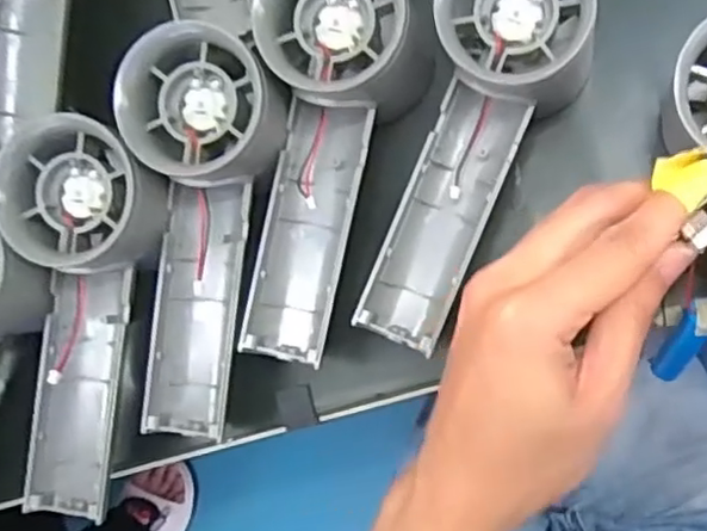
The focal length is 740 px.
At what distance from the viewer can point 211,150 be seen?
306 mm

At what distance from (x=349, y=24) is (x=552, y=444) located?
0.174 m

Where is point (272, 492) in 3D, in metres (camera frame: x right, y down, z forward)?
(-0.113, 0.350, 1.171)

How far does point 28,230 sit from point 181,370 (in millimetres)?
78

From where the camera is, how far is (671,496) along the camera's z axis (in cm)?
41.2

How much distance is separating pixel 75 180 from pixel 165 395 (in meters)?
0.092

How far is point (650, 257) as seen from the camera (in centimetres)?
22.5

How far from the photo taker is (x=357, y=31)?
292mm

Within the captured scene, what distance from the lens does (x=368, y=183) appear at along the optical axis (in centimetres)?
31.2

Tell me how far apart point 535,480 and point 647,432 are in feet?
0.766

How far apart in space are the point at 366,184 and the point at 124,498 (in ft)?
2.954

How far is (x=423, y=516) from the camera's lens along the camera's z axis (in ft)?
0.850

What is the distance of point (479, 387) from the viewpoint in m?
0.233

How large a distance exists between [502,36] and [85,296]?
19.9 cm

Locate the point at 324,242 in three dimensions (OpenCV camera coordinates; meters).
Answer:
(-0.009, -0.008, 0.310)

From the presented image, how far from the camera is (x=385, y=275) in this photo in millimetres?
302

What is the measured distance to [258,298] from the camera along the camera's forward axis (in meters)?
0.313

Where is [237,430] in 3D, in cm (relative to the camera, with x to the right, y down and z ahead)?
(-4.8, 7.4, 34.6)
